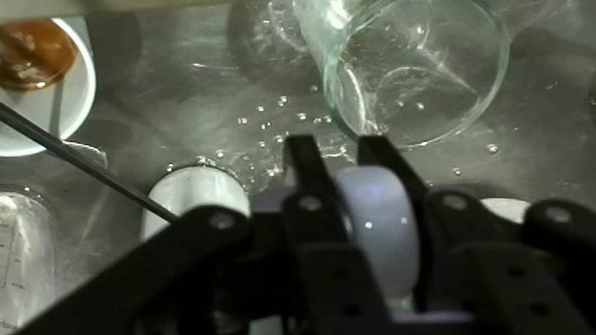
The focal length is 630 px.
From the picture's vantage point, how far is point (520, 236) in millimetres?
130

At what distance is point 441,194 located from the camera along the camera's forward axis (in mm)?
135

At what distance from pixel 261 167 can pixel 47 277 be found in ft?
0.547

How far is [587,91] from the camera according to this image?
0.472m

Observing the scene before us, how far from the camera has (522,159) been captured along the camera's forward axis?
49.5cm

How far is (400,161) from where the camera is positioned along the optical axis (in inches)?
6.09

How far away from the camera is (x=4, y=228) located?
352 millimetres

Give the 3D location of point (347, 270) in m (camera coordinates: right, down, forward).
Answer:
(0.007, 0.016, 0.101)

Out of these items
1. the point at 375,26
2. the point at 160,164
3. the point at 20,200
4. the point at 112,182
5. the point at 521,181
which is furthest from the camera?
the point at 521,181

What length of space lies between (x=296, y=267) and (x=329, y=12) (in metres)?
0.210

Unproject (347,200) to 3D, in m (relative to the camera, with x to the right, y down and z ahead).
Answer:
(0.011, 0.007, 0.141)

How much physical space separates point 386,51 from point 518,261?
0.198 meters

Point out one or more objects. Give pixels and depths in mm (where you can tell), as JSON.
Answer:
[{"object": "handle", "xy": [384, 229], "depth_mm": 138}, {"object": "clear glass", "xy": [420, 67]}]

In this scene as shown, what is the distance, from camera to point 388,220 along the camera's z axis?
0.457ft

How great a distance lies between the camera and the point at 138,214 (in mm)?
439

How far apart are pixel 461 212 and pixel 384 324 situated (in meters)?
0.047

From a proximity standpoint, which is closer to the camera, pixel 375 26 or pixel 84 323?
pixel 84 323

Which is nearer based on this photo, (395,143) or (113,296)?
(113,296)
